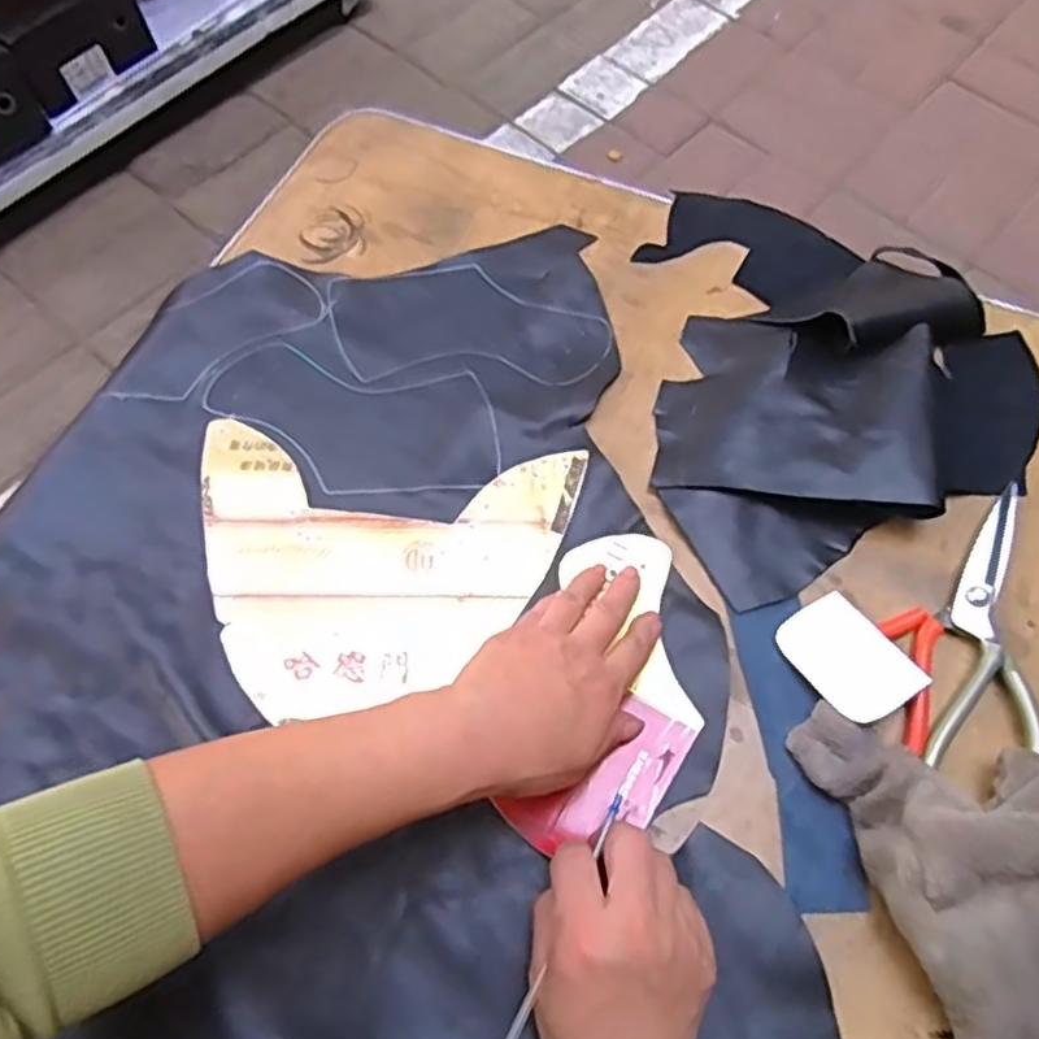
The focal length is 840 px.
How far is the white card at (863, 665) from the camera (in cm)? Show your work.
Edges: (796, 611), (900, 708)
True size ≈ 7.7 cm
Apparent size = sqrt((900 - 796)^2 + (708 - 611)^2) = 142 px
Distance from the camera = focal length * true size / apparent size = 840 * 7.7 / 142 = 45.5 cm
